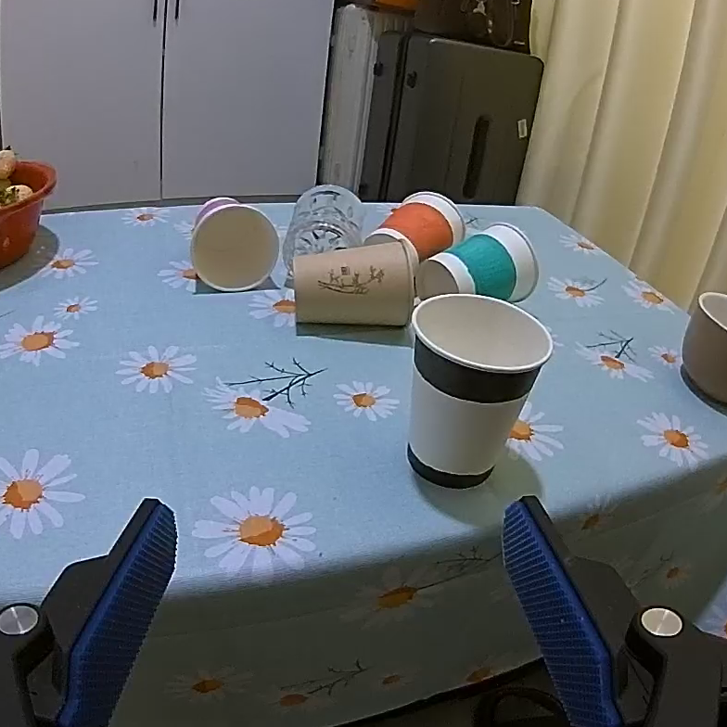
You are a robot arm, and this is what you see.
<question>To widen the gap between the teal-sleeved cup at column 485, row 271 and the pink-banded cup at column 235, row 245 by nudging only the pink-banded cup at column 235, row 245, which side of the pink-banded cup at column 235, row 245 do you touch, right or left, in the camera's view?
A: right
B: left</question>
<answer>A</answer>
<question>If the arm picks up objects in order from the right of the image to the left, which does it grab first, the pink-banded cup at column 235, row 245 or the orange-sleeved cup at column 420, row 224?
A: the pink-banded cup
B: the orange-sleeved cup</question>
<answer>B</answer>
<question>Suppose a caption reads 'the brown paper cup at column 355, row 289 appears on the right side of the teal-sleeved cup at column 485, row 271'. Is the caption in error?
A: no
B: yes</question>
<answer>B</answer>
